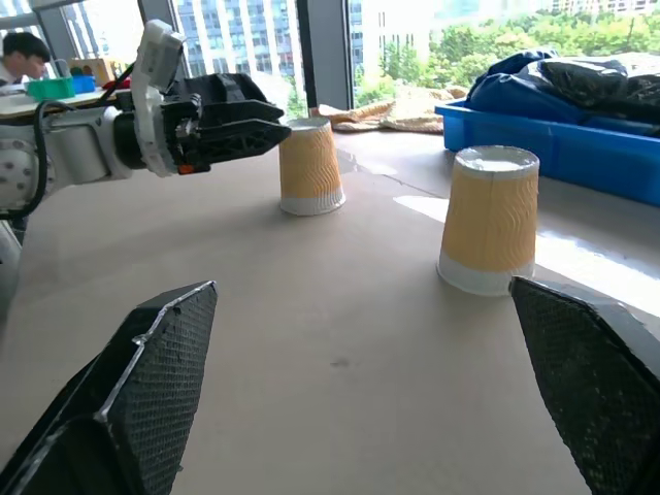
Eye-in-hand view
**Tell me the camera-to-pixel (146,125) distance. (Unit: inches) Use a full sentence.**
The depth of pixel (146,125) is 13 inches.

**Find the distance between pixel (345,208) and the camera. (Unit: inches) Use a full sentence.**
Pixel (345,208) is at a depth of 17 inches.

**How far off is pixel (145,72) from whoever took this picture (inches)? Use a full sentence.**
Seen from the camera, pixel (145,72) lies at a depth of 12 inches.

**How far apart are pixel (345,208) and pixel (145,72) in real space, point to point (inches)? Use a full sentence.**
The segment joining pixel (345,208) and pixel (145,72) has a length of 9 inches.

